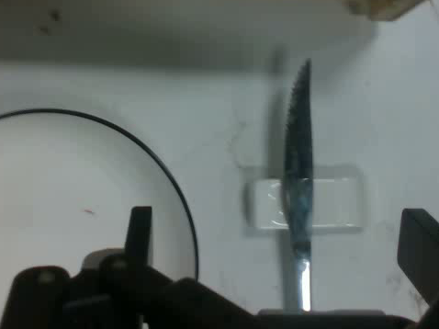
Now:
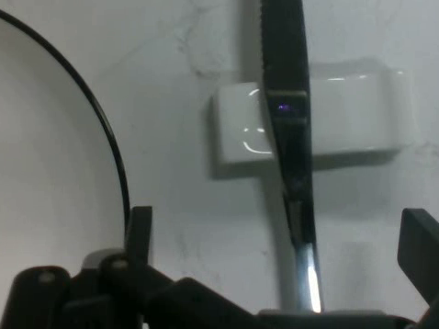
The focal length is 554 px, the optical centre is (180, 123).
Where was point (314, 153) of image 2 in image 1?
[314, 224]
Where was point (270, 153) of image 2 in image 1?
[286, 225]
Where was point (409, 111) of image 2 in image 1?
[373, 203]
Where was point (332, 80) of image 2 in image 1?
[327, 181]
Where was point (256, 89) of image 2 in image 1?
[278, 183]
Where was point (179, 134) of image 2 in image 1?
[225, 206]
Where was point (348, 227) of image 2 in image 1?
[331, 273]
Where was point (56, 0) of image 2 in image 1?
[147, 111]
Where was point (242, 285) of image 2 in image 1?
[261, 307]
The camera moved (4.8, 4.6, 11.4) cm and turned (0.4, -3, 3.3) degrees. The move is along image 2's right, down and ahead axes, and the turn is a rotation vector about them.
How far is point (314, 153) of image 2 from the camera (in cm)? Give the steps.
In image 1: (314, 224)
Lens distortion: small
Corrected for the turn = (314, 224) rotated by (-0.4, 3, -3.3) degrees = (351, 221)
Disparity in y = 221 − 153 = 68 px
Pixels from centre = 221 − 123 = 98 px
Depth = (focal length × move down − pixels from centre × move ahead) ÷ disparity = (554 × 4.6 − 98 × 11.4) ÷ 68 = (2548.4 − 1117.2) ÷ 68 = 1431.2 ÷ 68 = 21.0 cm
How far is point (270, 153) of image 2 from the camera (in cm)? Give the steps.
In image 1: (286, 225)
Lens distortion: small
Corrected for the turn = (286, 225) rotated by (-0.4, 3, -3.3) degrees = (322, 223)
Disparity in y = 223 − 153 = 70 px
Pixels from centre = 223 − 123 = 100 px
Depth = (focal length × move down − pixels from centre × move ahead) ÷ disparity = (554 × 4.6 − 100 × 11.4) ÷ 70 = (2548.4 − 1140) ÷ 70 = 1408.4 ÷ 70 = 20.1 cm
